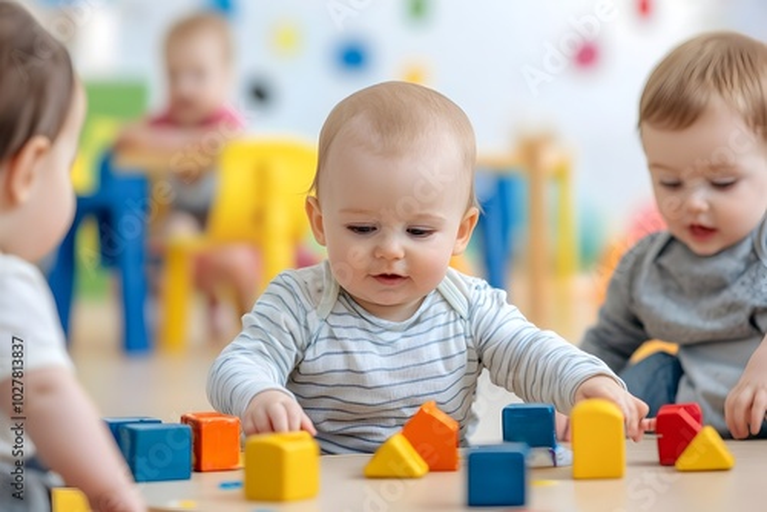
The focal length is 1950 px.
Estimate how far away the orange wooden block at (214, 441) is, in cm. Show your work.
Opposite edges: (181, 423), (240, 423)
Real span: about 4.2 cm
Span in the image = 240 - 181 = 59 px
Depth = focal length * real span / span in the image = 1950 * 4.2 / 59 = 138.8 cm
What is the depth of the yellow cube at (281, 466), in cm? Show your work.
Opposite edges: (244, 466), (319, 466)
Real span: about 4.8 cm
Span in the image = 319 - 244 = 75 px
Depth = focal length * real span / span in the image = 1950 * 4.8 / 75 = 124.8 cm
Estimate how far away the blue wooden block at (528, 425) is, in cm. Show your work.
Opposite edges: (501, 425), (555, 425)
Real span: about 3.8 cm
Span in the image = 555 - 501 = 54 px
Depth = focal length * real span / span in the image = 1950 * 3.8 / 54 = 137.2 cm
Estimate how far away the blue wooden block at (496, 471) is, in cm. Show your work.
Opposite edges: (496, 444), (496, 506)
Real span: about 3.9 cm
Span in the image = 506 - 444 = 62 px
Depth = focal length * real span / span in the image = 1950 * 3.9 / 62 = 122.7 cm
